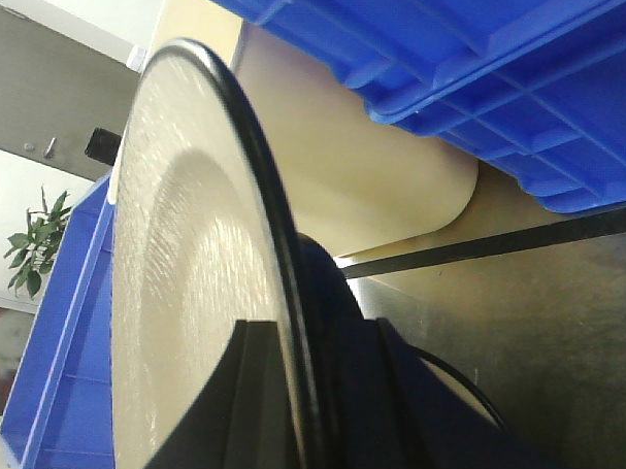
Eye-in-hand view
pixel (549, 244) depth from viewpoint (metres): 0.336
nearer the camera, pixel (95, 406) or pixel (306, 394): pixel (306, 394)
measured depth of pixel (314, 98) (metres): 0.309
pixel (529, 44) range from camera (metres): 0.179
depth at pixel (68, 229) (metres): 0.926
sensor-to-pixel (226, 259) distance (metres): 0.176
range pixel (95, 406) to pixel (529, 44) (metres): 0.678
